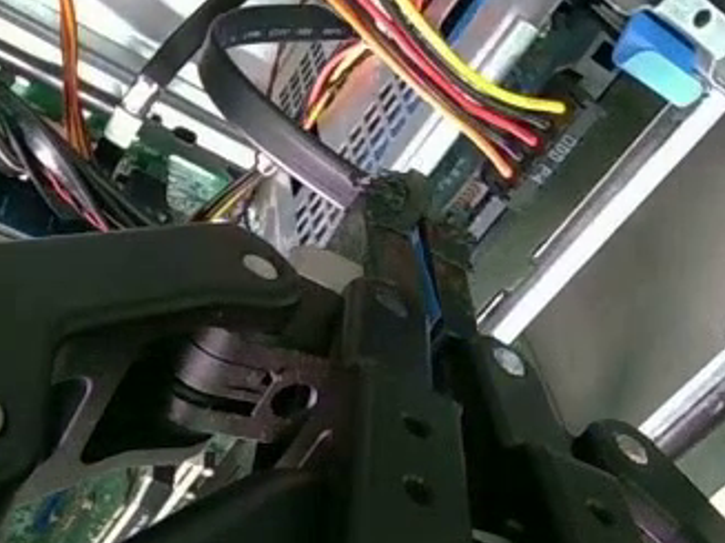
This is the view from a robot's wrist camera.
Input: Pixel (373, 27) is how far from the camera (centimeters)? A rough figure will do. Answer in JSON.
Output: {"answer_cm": 16}
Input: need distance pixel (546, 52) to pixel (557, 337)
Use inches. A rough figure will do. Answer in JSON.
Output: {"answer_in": 5}
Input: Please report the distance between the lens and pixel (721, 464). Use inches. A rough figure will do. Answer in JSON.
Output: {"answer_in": 8}
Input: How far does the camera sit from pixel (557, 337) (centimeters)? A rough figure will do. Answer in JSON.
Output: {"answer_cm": 28}
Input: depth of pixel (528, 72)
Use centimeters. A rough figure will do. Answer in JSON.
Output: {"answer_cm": 17}
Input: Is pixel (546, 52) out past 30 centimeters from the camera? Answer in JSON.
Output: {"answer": false}
